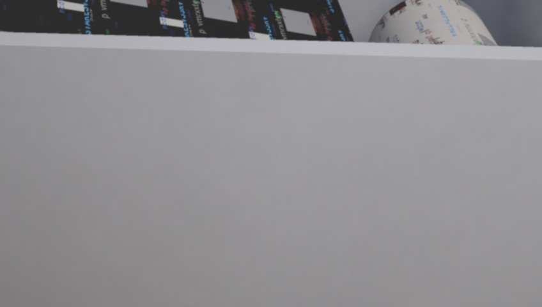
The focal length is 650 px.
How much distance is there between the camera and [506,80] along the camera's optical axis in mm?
247

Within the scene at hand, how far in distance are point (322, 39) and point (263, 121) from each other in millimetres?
160

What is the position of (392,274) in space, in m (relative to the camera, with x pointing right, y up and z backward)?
(0.058, -0.058, -0.312)

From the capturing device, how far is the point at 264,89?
0.821 feet

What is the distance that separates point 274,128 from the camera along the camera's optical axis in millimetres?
261

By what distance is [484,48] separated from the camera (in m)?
0.25

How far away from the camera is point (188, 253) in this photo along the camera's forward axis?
0.997 ft

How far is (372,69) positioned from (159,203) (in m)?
0.11

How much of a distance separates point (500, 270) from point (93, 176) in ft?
0.63

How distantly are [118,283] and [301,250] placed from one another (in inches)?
3.59

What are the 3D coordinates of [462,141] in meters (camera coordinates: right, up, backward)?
(0.078, 0.005, -0.264)

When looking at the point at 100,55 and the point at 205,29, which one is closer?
the point at 100,55

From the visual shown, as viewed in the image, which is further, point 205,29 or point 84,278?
point 205,29

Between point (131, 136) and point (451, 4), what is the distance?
21.2cm

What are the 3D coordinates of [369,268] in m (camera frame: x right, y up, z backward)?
(0.047, -0.054, -0.309)

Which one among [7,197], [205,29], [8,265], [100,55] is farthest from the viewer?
[205,29]

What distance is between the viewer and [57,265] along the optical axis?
1.014ft

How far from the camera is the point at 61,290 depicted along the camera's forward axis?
1.049 ft

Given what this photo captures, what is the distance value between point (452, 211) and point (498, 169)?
2.8cm

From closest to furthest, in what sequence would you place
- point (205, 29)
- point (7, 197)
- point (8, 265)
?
point (7, 197) < point (8, 265) < point (205, 29)

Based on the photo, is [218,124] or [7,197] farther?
[7,197]

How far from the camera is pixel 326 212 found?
28.8 cm

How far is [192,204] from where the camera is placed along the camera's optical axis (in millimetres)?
285
